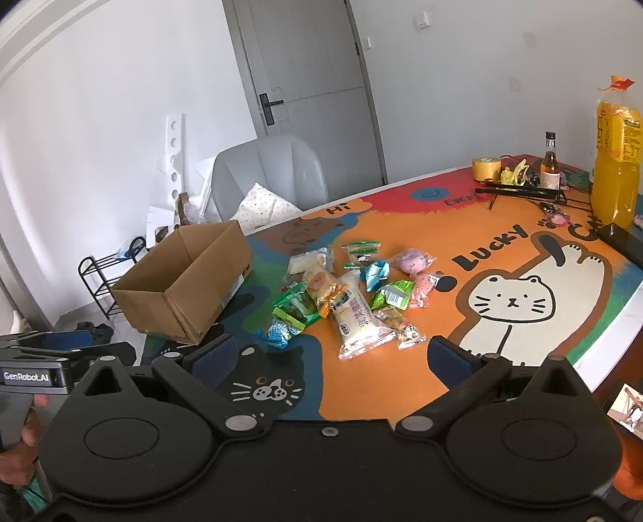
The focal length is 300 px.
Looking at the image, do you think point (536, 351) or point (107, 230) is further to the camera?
point (107, 230)

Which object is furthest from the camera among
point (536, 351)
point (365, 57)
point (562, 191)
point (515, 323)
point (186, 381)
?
point (365, 57)

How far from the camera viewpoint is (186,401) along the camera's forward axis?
0.06 m

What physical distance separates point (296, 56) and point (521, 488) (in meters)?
2.20

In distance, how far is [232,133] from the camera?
5.887ft

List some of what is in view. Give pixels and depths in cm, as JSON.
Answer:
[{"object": "long white bread packet", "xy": [359, 319], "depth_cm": 32.5}]

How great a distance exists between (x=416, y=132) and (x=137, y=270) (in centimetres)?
162.8

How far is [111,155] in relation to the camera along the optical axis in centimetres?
157.5

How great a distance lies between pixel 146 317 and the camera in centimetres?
37.7

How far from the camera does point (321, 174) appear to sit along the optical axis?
1172 mm

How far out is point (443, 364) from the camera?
0.11m

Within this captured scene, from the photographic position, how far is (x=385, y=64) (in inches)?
61.28

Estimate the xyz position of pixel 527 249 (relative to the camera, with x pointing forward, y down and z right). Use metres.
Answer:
(0.401, -0.024, 0.312)

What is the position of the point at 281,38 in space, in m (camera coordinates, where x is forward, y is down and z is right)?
(1.577, -1.522, -0.326)

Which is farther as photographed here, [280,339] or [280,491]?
[280,339]

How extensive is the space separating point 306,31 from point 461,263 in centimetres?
201.0

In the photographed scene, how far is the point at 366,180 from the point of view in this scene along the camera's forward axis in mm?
2233

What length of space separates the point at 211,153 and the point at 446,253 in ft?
5.98
